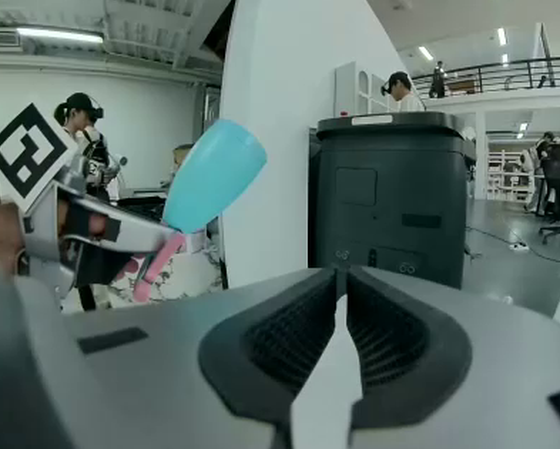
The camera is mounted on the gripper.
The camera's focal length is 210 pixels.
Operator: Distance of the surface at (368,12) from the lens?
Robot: 1.70 m
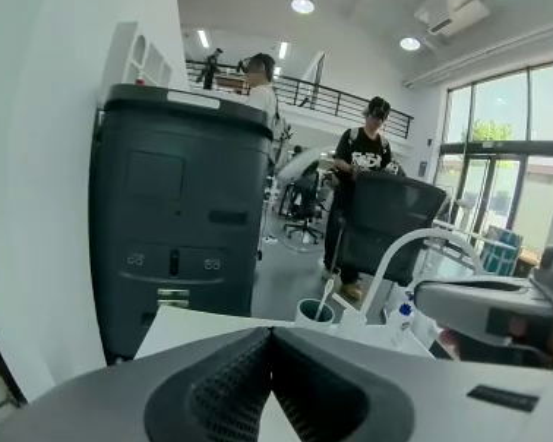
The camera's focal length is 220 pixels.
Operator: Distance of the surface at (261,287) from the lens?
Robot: 1.78 m
